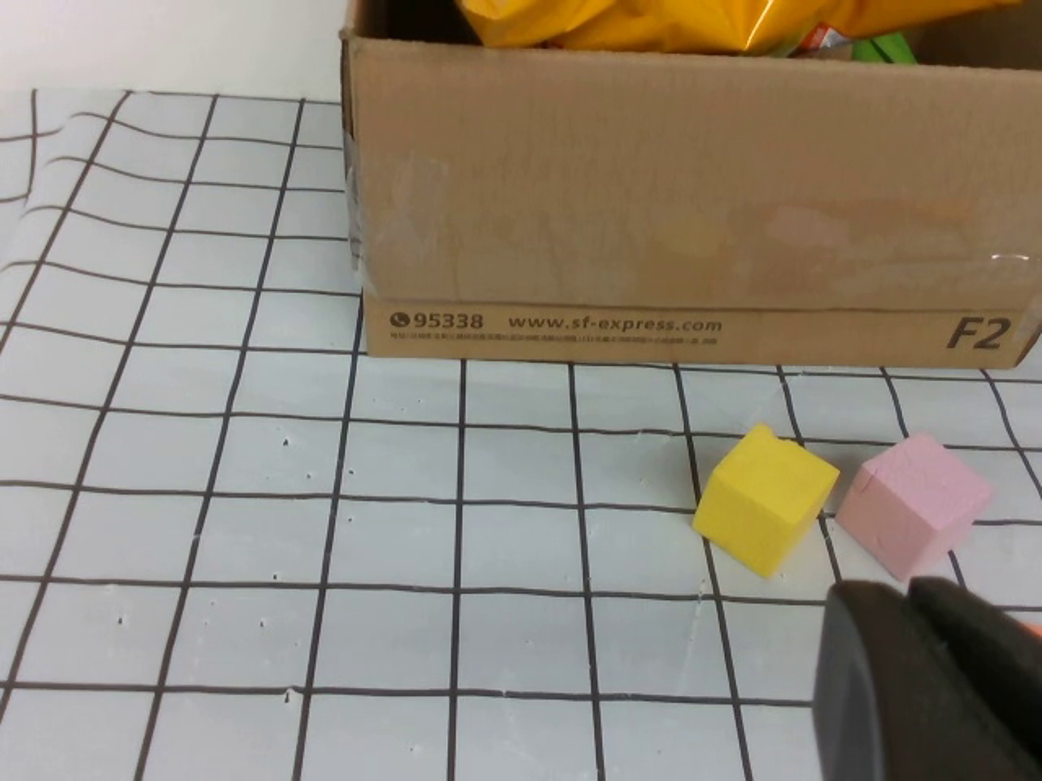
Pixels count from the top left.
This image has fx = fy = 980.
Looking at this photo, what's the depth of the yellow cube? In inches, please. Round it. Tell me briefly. The distance from the camera to the yellow cube is 14 in.
